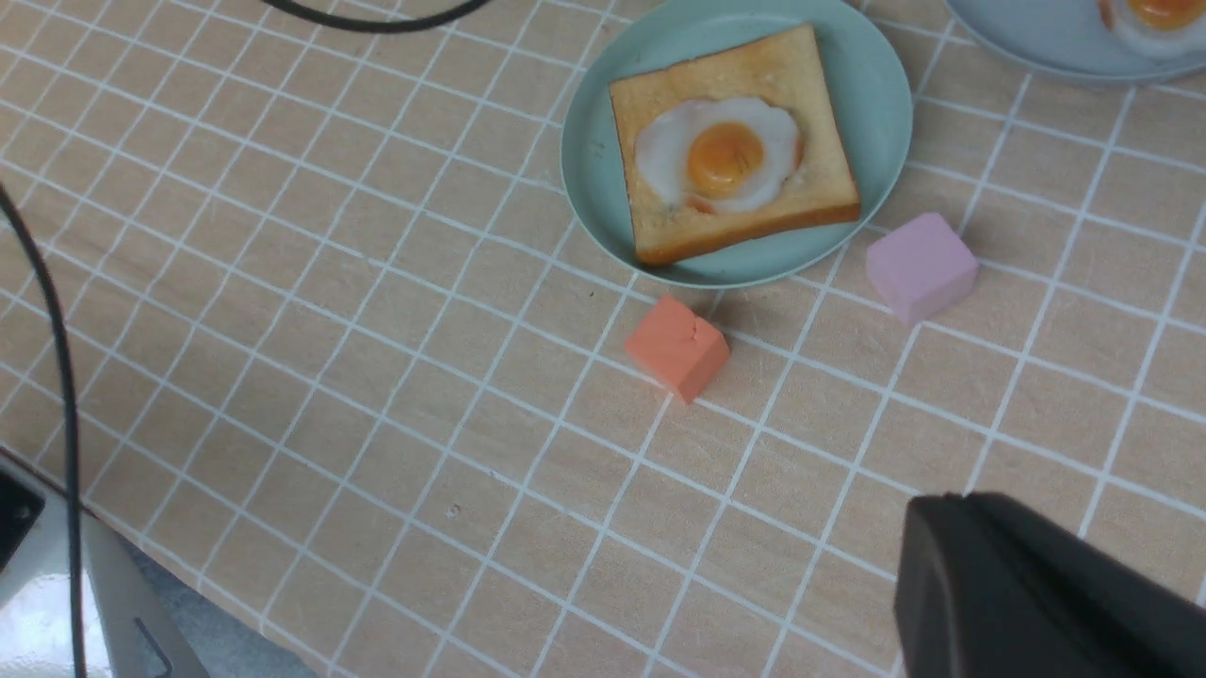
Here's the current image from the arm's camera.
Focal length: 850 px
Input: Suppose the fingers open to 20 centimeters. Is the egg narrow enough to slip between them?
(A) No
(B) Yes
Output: B
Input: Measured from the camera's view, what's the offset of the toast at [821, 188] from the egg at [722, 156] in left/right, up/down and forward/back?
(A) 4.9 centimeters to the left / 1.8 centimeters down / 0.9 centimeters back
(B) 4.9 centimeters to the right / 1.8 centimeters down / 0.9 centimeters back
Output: B
